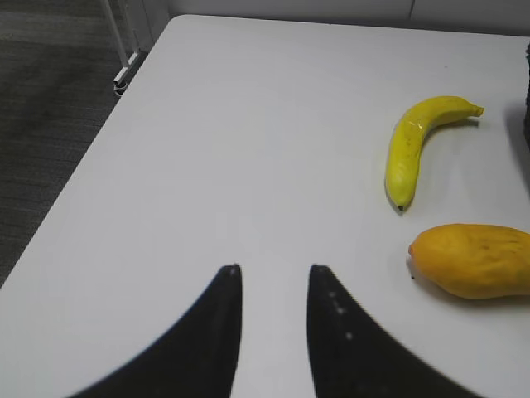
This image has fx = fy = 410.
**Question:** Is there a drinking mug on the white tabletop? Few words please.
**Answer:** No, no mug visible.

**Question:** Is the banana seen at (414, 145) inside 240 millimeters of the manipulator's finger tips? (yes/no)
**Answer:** no

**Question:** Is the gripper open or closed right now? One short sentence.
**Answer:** The gripper is open.

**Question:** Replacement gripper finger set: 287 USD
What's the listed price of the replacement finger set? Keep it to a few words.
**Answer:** 287 USD

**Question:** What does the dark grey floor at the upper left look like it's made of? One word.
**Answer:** Wood

